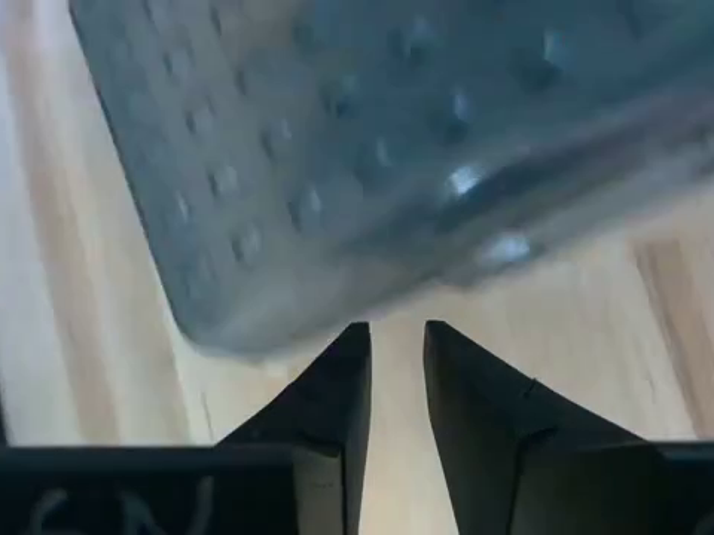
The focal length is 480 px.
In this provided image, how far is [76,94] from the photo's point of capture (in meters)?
0.246

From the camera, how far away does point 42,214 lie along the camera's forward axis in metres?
0.261

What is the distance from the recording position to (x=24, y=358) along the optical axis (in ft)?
0.891

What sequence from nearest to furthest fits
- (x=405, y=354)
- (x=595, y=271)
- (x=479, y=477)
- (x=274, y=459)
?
(x=274, y=459) < (x=479, y=477) < (x=595, y=271) < (x=405, y=354)

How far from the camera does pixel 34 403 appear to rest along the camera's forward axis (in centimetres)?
26.7

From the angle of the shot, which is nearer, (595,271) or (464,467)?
(464,467)

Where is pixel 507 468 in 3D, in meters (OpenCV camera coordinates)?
(0.020, 0.027, 0.065)

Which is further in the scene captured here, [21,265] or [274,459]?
[21,265]

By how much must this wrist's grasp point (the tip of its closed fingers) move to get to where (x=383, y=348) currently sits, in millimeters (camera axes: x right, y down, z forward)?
(-2, 9, 59)

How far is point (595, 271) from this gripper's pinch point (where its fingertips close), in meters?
0.065

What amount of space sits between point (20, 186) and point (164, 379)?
0.488 feet

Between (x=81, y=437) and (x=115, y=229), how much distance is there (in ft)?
0.363

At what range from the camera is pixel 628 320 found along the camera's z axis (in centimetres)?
13.3

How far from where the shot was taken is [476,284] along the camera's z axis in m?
0.152

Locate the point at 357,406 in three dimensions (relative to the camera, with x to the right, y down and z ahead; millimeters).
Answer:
(0, 20, 69)

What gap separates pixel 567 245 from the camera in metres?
0.140

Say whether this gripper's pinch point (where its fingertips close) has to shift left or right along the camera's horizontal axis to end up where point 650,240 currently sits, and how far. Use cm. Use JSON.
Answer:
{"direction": "right", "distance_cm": 6.9}

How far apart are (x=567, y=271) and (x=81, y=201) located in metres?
0.229

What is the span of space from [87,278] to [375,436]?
6.66 inches

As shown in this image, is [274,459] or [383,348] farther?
[383,348]

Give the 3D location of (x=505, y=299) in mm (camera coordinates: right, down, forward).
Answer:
(46, 10, 148)

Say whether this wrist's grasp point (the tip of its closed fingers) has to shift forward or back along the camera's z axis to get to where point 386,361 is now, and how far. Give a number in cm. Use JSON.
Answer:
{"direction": "forward", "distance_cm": 5.8}

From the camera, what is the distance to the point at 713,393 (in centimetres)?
12.5

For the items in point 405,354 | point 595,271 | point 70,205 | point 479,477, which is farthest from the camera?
point 70,205

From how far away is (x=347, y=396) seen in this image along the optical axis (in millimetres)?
70

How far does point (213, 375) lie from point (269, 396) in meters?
0.030
